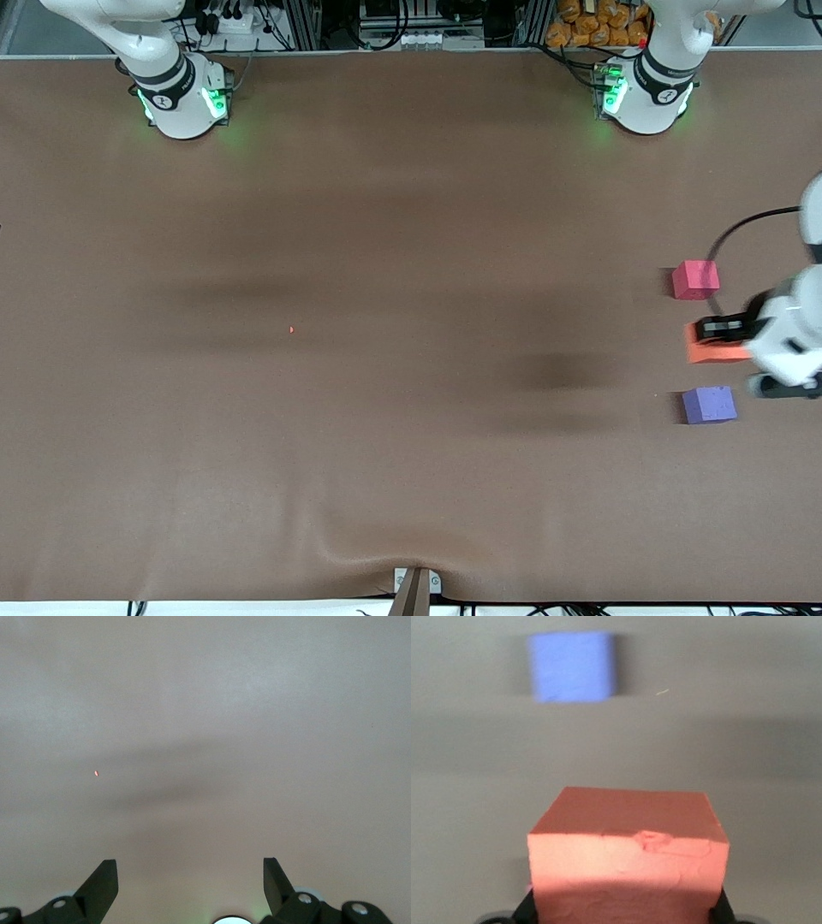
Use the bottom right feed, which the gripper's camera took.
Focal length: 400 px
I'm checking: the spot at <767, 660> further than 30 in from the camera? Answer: no
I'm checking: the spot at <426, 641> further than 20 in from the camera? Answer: no
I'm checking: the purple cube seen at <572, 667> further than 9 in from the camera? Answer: yes
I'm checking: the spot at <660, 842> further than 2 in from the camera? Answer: yes
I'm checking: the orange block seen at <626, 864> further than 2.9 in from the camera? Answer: yes
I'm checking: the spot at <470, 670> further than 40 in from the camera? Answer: no
